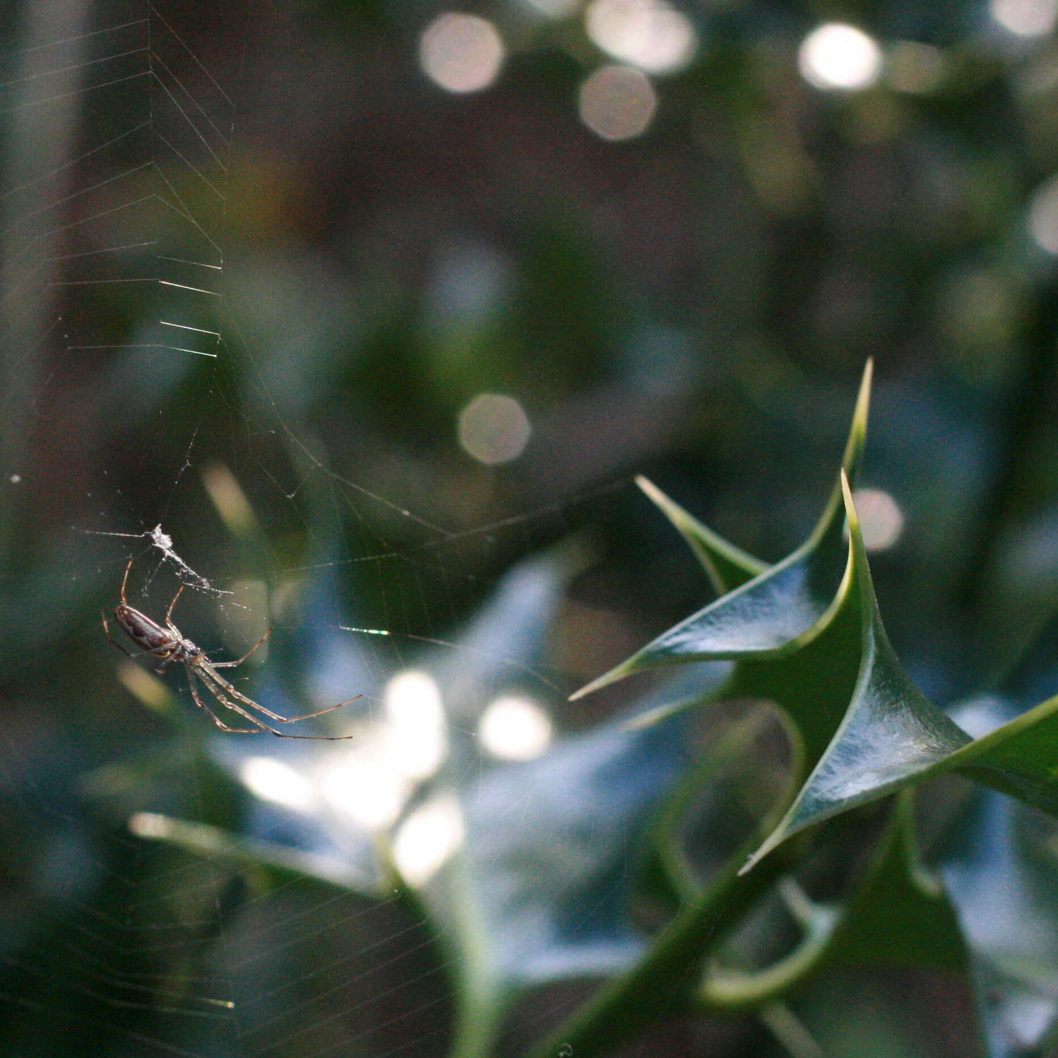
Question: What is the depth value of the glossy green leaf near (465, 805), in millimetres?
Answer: 217 millimetres

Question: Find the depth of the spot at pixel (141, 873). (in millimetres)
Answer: 278 millimetres

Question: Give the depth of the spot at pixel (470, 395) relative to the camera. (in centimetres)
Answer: 31 centimetres

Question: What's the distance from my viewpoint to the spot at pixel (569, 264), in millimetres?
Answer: 312 millimetres

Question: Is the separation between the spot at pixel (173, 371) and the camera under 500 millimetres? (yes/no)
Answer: yes

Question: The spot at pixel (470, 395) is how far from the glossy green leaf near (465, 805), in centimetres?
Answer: 11 centimetres

